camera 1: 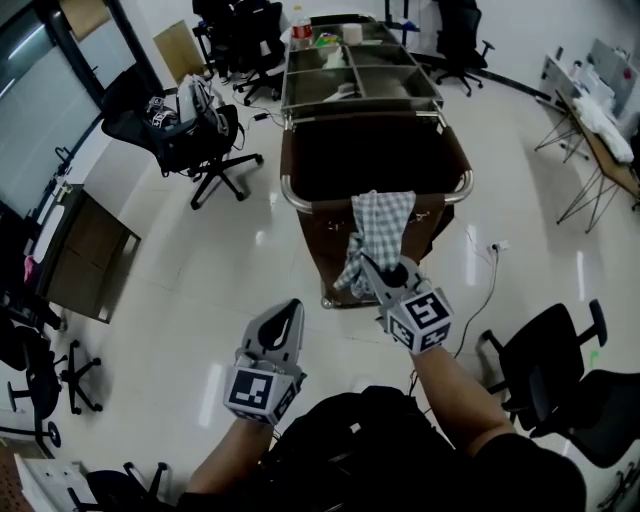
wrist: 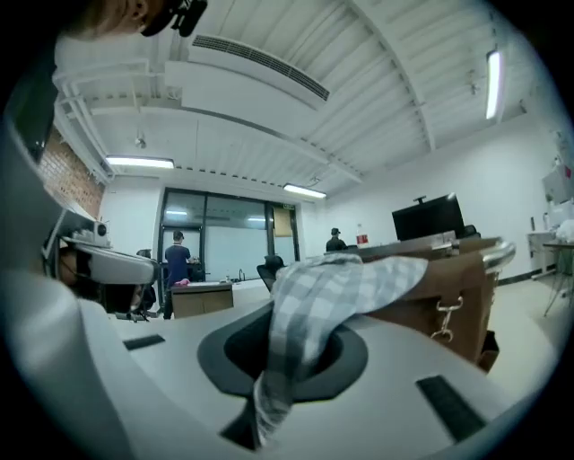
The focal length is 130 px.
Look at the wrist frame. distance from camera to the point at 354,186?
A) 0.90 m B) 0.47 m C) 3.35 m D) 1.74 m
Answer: C
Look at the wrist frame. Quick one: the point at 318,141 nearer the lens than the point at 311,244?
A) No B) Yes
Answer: B
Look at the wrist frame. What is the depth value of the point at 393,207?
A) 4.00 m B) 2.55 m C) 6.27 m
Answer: B
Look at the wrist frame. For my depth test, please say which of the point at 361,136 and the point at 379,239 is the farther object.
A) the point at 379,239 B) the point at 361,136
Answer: A
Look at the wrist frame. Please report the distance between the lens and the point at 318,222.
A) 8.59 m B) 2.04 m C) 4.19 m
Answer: C
